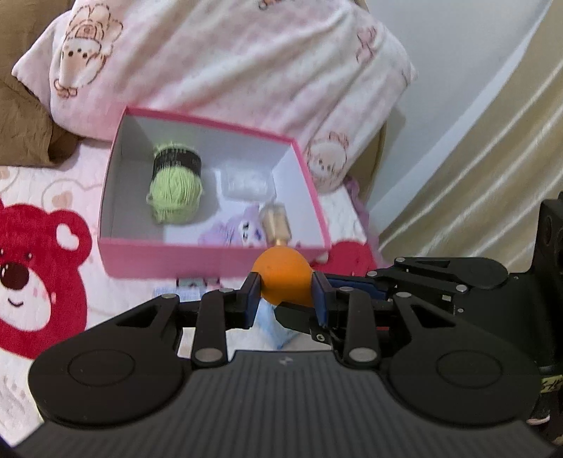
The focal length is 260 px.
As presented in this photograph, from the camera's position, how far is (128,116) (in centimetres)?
30.0

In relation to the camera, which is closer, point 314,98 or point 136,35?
point 136,35

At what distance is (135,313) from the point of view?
7.8 centimetres

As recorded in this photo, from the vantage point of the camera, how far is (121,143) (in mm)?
331

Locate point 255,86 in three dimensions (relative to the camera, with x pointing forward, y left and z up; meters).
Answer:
(0.392, 0.046, 0.226)

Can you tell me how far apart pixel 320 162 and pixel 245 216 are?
0.609ft

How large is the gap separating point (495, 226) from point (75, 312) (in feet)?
3.003

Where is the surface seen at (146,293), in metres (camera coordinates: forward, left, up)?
(0.302, 0.178, -0.091)

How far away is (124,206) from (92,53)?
230 millimetres

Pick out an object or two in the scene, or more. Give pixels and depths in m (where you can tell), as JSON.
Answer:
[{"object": "small gold bottle", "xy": [276, 223], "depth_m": 0.411}, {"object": "pink box", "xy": [211, 254], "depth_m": 0.286}, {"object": "purple plush", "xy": [235, 231], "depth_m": 0.386}, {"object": "clear plastic case", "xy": [248, 180]}, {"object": "green yarn ball", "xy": [175, 192], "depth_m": 0.318}]

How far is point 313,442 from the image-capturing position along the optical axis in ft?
0.117

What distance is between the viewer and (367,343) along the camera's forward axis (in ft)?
0.215

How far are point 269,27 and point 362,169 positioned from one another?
55.4 centimetres

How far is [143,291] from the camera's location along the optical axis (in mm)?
300

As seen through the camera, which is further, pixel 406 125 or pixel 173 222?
pixel 406 125

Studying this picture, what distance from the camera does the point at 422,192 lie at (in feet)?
2.406

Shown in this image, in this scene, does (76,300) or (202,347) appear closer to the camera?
(202,347)

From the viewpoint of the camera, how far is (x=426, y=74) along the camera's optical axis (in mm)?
614
